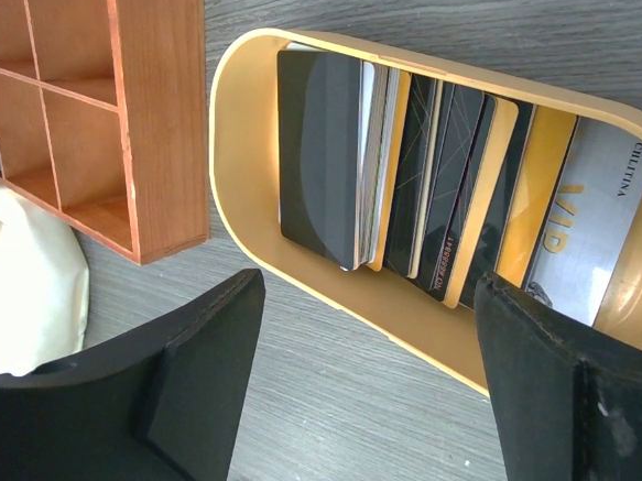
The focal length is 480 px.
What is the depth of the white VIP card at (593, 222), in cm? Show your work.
Real size ~ 2.5 cm
Edges: (551, 207), (627, 235)
Size in the image = sqrt((627 - 551)**2 + (235 - 207)**2) = 81 px
Depth = focal length * real size / size in the image = 480 * 2.5 / 81 = 14.8 cm
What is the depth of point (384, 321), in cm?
18.6
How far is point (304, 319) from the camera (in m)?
0.276
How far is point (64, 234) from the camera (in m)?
0.400
